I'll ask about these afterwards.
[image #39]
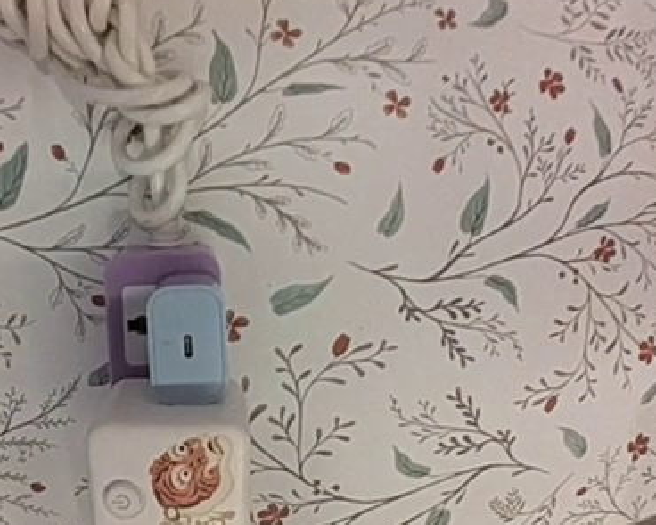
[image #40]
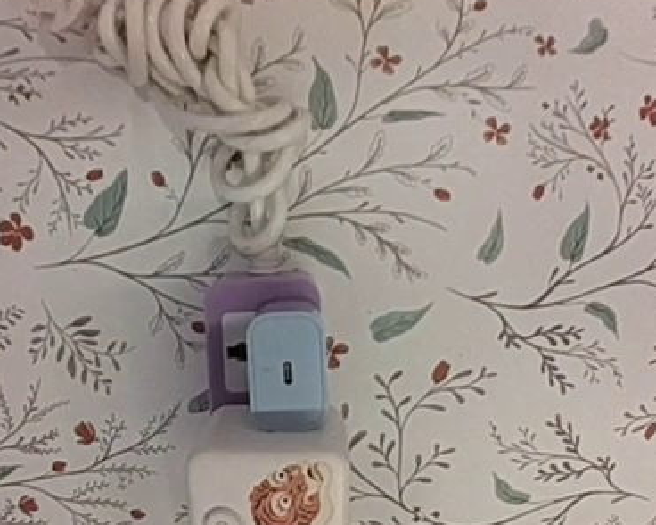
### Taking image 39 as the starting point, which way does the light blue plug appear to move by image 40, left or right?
Right

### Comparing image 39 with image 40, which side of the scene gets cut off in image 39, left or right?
Left

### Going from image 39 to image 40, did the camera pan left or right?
Left

